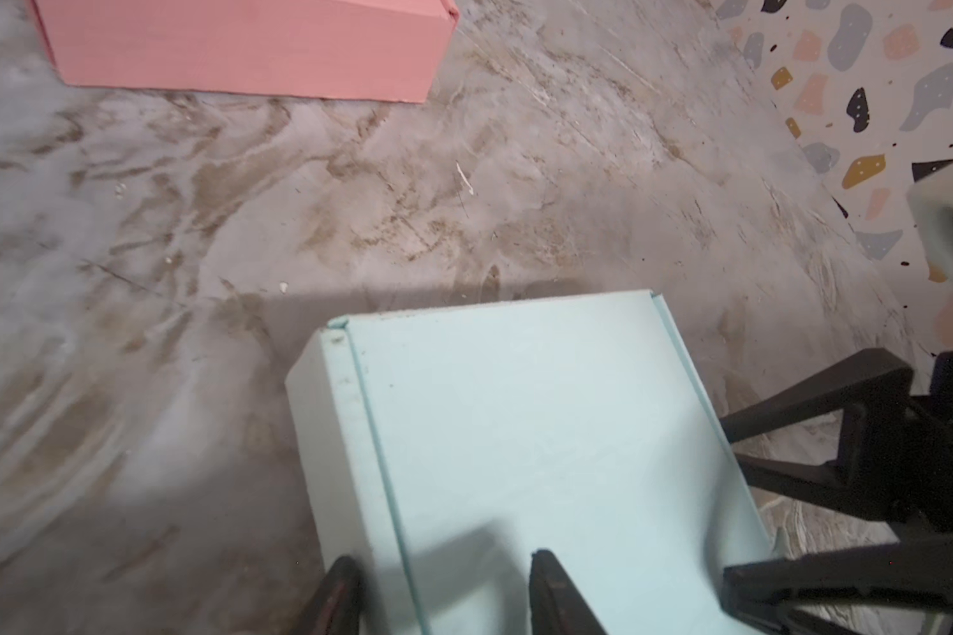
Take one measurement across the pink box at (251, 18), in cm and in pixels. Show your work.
True size ≈ 14.9 cm
Edges: (34, 18), (457, 18)
Apparent size = 457 - 34 = 423 px
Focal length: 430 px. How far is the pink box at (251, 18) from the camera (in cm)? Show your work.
Distance = focal length * true size / apparent size = 430 * 14.9 / 423 = 15.1 cm
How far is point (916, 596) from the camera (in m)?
0.104
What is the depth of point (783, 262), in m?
0.355
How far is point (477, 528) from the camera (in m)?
0.101
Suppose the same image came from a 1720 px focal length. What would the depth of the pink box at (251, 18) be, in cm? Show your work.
Distance = focal length * true size / apparent size = 1720 * 14.9 / 423 = 60.6 cm
